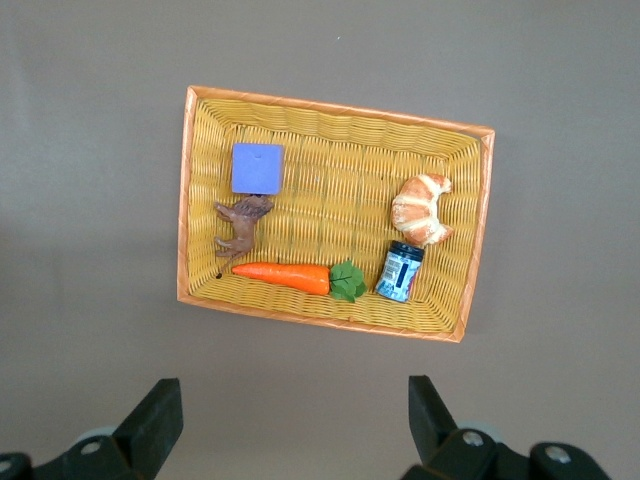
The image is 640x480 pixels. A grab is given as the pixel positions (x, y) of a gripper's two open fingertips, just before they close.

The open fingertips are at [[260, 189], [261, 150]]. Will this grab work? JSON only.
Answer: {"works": false, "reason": "too_narrow"}

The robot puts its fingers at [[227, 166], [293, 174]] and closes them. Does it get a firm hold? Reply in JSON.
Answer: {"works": true}

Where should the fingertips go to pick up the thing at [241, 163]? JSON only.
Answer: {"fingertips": [[229, 169], [291, 171]]}

